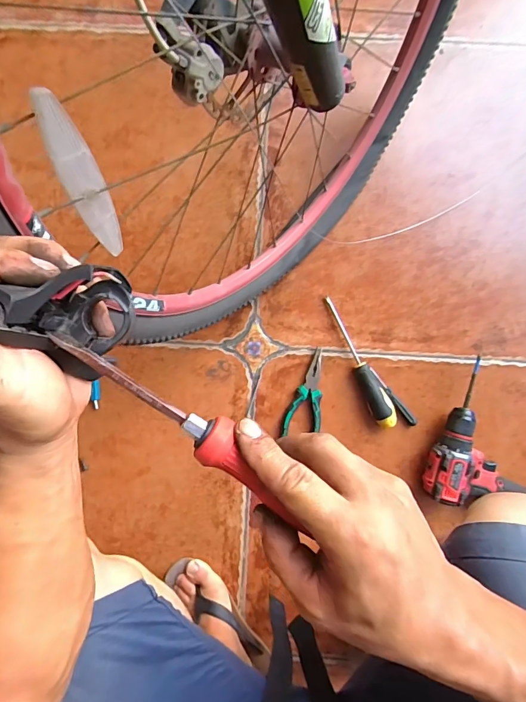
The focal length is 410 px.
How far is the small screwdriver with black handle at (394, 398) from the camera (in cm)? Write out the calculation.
Opposite edges: (371, 369), (416, 424)
True span parallel to the image plane ≈ 11.1 cm
Span in pixels = √((416 - 371)² + (424 - 369)²) = 71 px
Distance from the camera = focal length × true span / span in pixels = 410 × 11.1 / 71 = 64.1 cm
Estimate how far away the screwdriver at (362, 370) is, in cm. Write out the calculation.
Opposite edges: (325, 296), (391, 427)
True span parallel to the image plane ≈ 22.8 cm
Span in pixels = √((391 - 325)² + (427 - 296)²) = 147 px
Distance from the camera = focal length × true span / span in pixels = 410 × 22.8 / 147 = 63.6 cm
